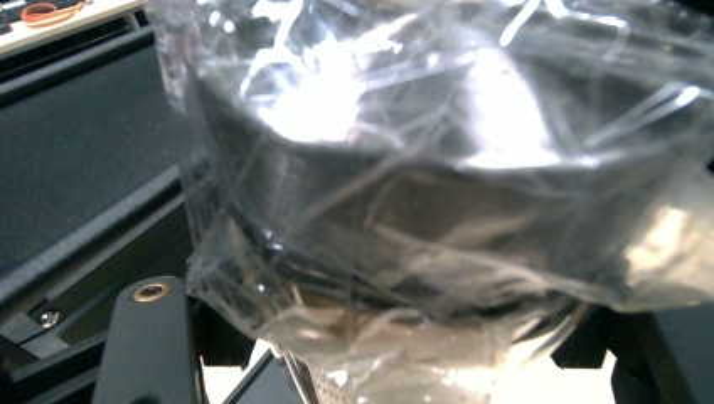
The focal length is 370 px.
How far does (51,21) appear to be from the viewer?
1.18 meters

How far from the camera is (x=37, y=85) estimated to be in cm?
14.6

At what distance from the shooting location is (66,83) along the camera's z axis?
6.05 inches

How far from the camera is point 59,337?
0.18 metres

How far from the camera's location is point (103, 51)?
16.3 cm

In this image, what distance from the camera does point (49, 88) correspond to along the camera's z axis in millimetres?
150
